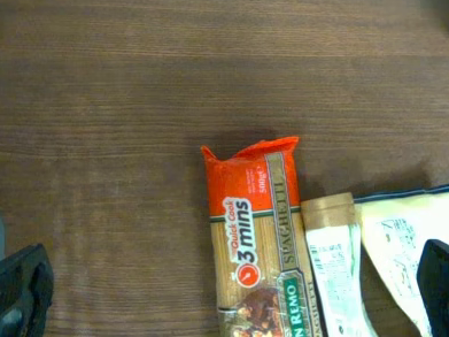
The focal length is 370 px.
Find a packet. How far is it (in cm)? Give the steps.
Position in the image: (265, 292)
Opposite edges: (213, 246), (303, 236)
Size in pixels = √((303 - 213)² + (246 - 236)²) = 91 px
Real size ≈ 7.9 cm
Depth = focal length × real size / size in pixels = 370 × 7.9 / 91 = 32.1 cm
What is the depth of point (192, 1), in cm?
41.5
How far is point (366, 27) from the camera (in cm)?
42.4
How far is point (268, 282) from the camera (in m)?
0.314
